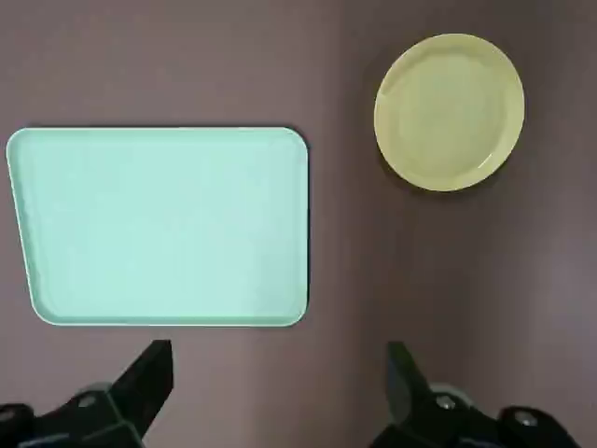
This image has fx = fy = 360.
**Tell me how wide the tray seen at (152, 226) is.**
The tray seen at (152, 226) is approximately 27.0 cm in width.

